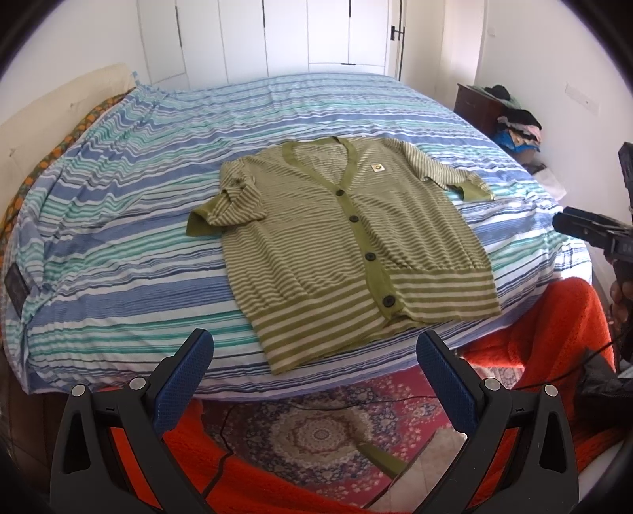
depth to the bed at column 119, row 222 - 43.4cm
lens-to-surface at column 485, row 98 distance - 123.8cm
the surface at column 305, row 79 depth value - 118.4cm
